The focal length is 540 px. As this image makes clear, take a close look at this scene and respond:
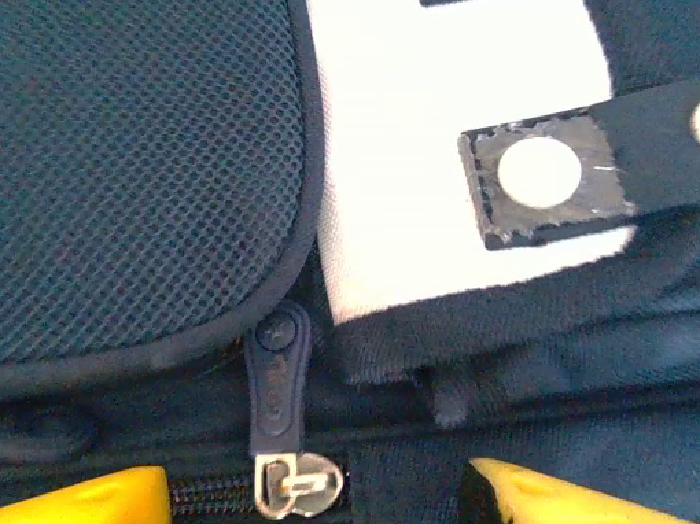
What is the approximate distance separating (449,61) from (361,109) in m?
0.02

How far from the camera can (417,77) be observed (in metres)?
0.12

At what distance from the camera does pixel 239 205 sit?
98 mm

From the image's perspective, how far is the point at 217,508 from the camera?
96mm

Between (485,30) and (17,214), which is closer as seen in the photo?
(17,214)

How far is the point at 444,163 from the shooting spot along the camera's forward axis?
0.375ft

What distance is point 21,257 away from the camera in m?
0.09

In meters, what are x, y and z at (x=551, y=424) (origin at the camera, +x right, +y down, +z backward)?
(0.040, 0.033, -0.109)

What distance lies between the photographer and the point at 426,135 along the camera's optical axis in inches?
4.58

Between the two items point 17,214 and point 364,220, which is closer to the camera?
point 17,214

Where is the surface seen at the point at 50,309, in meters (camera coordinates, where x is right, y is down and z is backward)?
(-0.049, 0.008, -0.084)

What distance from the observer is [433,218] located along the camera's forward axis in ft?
0.36

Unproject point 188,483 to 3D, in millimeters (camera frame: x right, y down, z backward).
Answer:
(-30, 41, -96)

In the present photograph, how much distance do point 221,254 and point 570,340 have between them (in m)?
0.07

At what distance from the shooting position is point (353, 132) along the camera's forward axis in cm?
11.6

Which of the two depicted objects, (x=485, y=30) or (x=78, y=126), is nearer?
(x=78, y=126)

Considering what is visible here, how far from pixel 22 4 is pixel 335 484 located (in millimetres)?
110

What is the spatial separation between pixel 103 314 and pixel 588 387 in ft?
0.30

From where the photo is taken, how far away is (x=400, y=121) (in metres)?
0.12

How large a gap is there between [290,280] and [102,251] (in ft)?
0.11

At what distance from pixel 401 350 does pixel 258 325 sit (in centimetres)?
2.8
